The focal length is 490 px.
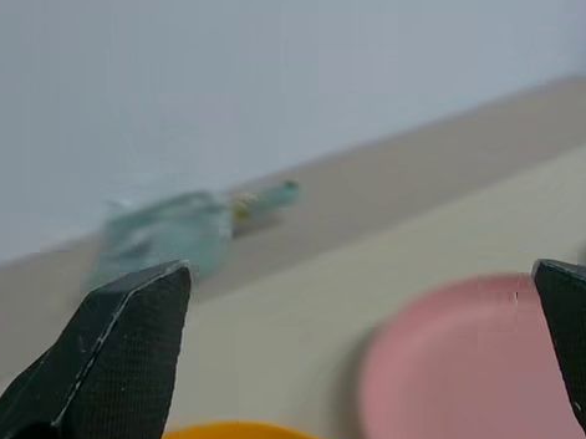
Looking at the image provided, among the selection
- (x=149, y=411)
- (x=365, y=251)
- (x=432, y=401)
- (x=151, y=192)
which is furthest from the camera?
(x=151, y=192)

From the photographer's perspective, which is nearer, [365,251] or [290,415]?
[290,415]

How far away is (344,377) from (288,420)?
0.047 m

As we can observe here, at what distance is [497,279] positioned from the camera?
1.114ft

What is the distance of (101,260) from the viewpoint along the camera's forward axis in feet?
1.684

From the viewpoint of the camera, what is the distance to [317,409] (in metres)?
0.286

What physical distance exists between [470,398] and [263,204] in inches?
12.77

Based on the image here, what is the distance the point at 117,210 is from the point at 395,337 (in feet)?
1.304

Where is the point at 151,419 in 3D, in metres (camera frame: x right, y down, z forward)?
(-0.023, 0.032, 0.078)

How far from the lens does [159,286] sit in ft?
0.283

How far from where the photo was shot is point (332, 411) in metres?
0.284

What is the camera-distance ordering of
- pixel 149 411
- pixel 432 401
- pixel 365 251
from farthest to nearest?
pixel 365 251, pixel 432 401, pixel 149 411

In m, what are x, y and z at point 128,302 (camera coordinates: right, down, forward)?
(-0.025, 0.013, 0.074)

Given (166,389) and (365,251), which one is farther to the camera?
(365,251)

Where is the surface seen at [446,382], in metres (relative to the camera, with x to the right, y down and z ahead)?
(0.093, 0.099, 0.288)

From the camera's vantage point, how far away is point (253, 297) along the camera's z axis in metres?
0.413

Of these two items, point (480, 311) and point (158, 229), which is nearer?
point (480, 311)

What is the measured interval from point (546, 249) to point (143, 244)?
1.266 feet

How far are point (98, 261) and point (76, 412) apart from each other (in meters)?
0.485

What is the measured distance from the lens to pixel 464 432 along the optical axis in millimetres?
255

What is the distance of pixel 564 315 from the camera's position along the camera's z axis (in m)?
0.087

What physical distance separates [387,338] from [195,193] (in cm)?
35.8

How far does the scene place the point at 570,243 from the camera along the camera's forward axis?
39.8 cm
